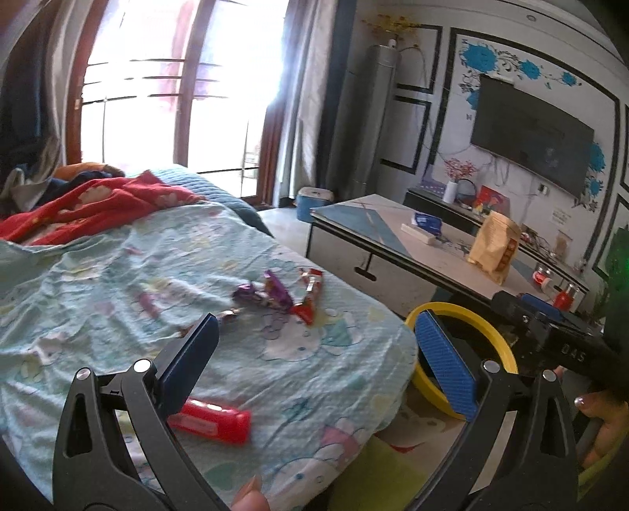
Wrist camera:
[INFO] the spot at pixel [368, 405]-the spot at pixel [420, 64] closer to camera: spot at pixel [368, 405]
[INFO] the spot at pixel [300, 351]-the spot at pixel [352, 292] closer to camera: spot at pixel [300, 351]
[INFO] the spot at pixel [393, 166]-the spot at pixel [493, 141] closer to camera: spot at pixel [493, 141]
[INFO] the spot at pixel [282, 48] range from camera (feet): 5.0
